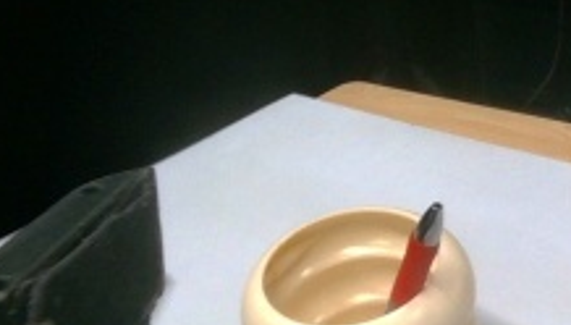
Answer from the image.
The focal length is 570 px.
The distance between the lens and the spot at (373, 281) is 12 in.
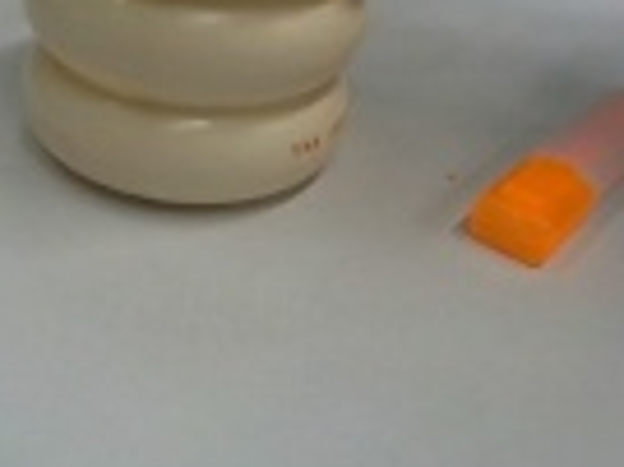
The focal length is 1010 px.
The distance between the lens and the spot at (127, 67) is 10 in.
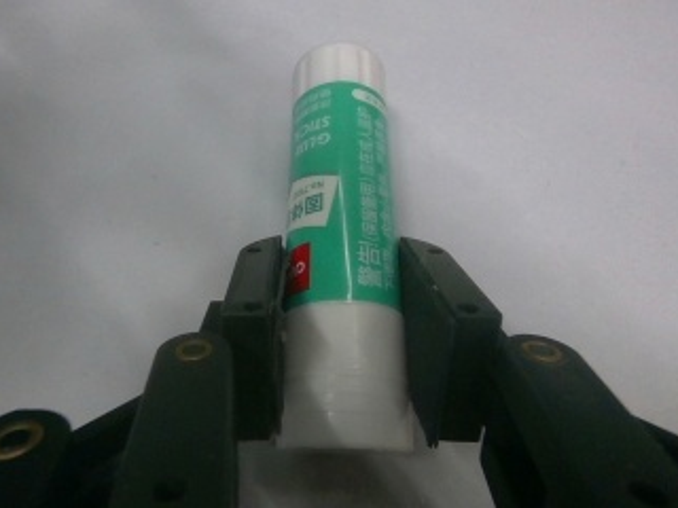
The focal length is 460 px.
The distance between the lens and the spot at (195, 149) is 5 in.
